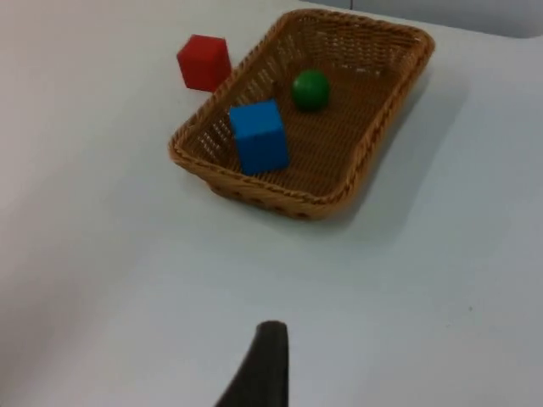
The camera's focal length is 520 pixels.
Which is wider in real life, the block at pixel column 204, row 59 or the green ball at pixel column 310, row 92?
the block
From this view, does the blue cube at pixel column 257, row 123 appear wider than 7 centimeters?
nope
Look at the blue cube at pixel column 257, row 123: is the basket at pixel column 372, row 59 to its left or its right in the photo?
right
